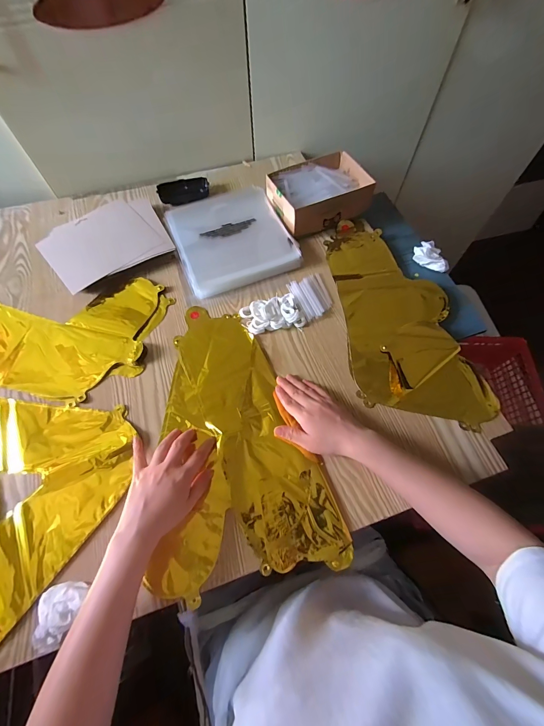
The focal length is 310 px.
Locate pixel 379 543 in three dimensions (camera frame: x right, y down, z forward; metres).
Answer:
(0.194, 0.326, 0.553)

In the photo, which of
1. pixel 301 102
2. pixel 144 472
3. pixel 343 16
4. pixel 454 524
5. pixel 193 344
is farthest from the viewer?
pixel 301 102

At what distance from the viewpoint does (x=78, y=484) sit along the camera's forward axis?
0.423m

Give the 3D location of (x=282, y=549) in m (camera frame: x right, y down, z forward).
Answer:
(0.014, 0.236, 0.386)

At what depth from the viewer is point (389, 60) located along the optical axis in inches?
27.64

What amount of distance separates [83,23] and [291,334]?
0.608 metres

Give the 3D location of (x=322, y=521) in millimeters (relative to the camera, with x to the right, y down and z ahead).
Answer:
(66, 208, 401)

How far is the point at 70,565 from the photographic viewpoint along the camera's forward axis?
387 mm

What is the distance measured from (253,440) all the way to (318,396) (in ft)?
0.384

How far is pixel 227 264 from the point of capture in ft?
1.917

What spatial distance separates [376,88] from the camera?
0.745 metres

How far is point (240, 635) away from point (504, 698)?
363mm

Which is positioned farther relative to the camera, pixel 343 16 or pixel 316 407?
pixel 343 16

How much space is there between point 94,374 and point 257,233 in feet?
1.298

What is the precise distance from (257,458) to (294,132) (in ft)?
2.678

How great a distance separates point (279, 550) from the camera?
385 mm

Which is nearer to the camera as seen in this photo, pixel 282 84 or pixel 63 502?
pixel 63 502

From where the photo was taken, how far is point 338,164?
66.9 centimetres

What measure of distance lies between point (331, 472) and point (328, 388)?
127 mm

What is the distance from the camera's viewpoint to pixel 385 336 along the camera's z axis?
0.526 m

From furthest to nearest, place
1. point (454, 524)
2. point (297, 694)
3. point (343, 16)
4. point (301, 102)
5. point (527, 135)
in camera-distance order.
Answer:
1. point (527, 135)
2. point (301, 102)
3. point (343, 16)
4. point (454, 524)
5. point (297, 694)

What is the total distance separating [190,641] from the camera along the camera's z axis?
58.1cm

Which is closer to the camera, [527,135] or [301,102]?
[301,102]
